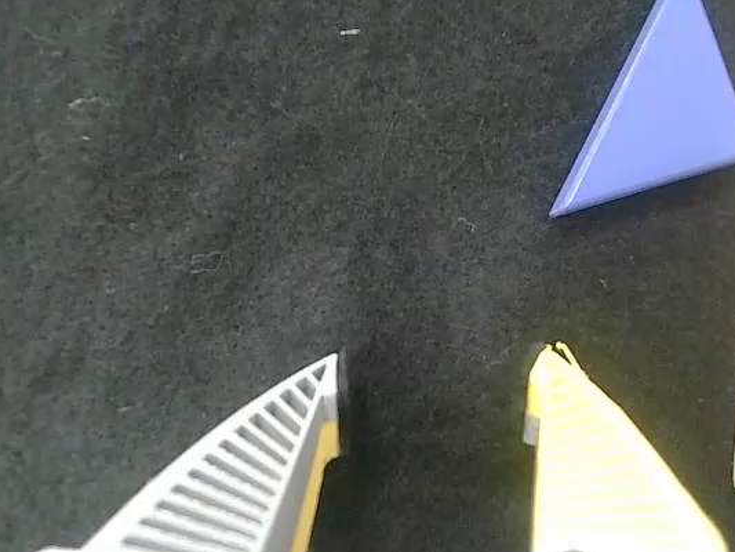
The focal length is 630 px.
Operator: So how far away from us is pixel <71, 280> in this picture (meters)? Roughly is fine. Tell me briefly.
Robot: From the lens, pixel <71, 280> is about 0.13 meters away.
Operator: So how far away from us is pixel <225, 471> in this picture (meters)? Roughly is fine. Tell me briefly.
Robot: From the lens, pixel <225, 471> is about 0.09 meters away.
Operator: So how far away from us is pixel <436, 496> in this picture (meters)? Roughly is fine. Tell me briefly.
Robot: From the lens, pixel <436, 496> is about 0.13 meters away.
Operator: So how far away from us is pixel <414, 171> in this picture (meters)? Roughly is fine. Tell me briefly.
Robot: From the lens, pixel <414, 171> is about 0.14 meters away.
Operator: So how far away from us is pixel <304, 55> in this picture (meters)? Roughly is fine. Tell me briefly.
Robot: From the lens, pixel <304, 55> is about 0.14 meters away.
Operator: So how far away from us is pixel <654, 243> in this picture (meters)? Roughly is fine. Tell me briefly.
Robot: From the lens, pixel <654, 243> is about 0.14 meters away.
